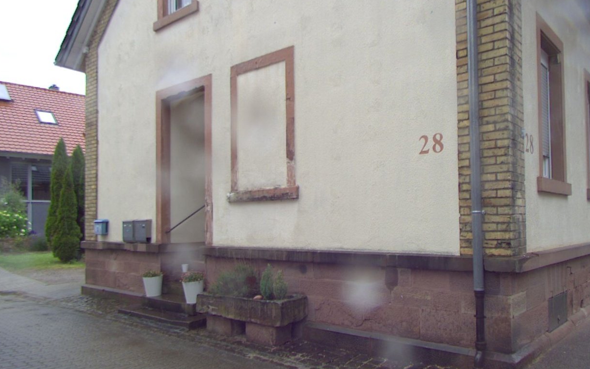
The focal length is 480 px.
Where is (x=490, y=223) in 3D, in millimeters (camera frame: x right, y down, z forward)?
(1957, 376, 4741)

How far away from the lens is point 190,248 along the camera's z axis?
911 centimetres

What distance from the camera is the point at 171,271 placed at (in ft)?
29.1

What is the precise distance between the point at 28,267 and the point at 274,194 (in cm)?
1242

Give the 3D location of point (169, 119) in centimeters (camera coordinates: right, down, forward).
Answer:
(-233, -116, 904)

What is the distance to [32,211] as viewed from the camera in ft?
86.5

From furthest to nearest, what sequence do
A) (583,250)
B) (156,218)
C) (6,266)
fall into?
(6,266)
(156,218)
(583,250)

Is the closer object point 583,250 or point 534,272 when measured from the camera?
point 534,272

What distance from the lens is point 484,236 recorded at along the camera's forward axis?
4.75 meters

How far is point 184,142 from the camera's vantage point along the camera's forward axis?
9309mm

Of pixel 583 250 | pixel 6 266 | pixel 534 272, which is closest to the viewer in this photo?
pixel 534 272

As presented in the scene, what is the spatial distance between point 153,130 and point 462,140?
6035mm

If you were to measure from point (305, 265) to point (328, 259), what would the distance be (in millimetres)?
463

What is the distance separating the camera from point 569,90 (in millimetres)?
6680

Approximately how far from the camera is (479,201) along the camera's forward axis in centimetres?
471

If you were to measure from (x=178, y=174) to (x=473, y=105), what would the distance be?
5.90m

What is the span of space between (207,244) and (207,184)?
94 centimetres

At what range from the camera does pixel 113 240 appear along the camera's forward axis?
391 inches

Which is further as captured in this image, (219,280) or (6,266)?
(6,266)

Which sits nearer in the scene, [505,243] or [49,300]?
[505,243]

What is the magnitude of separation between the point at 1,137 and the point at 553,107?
1068 inches

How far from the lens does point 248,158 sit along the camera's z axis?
7289 mm

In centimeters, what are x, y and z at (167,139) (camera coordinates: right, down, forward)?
(-236, -80, 895)
